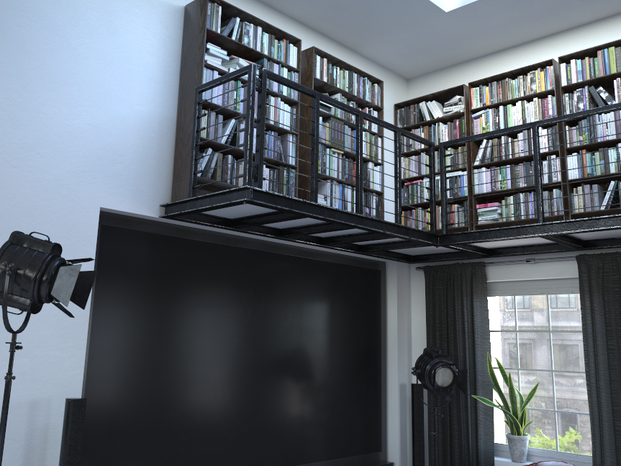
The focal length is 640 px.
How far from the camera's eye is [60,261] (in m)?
3.20

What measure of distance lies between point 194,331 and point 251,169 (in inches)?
59.3

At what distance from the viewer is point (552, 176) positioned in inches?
222

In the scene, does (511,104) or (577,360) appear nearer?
(577,360)

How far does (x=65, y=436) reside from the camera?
375 cm

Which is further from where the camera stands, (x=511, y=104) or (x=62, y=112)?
(x=511, y=104)

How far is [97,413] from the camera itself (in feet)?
13.9

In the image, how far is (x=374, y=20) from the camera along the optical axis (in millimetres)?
5868

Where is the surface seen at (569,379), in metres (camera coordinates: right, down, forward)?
(2.27, 1.28, 5.74)

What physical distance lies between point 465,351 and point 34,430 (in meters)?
3.90

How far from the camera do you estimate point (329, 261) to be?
6.07 m

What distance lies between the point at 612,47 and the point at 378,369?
3649 mm

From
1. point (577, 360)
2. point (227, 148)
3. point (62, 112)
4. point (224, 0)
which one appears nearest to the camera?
point (62, 112)

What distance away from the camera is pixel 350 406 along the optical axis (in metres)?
6.09

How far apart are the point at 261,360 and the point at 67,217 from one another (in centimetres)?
206

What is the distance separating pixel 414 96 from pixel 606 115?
224 cm

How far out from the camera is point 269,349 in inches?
213

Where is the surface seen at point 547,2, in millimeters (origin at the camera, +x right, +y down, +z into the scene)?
(2076, -2012, 5510)

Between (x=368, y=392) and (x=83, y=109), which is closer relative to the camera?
(x=83, y=109)

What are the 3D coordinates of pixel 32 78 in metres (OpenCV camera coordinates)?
(-1.77, -0.98, 3.96)

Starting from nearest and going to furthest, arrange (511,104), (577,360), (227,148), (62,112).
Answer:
(62,112), (227,148), (577,360), (511,104)

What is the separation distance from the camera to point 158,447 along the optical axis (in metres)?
4.54

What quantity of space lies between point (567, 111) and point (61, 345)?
4.51 metres
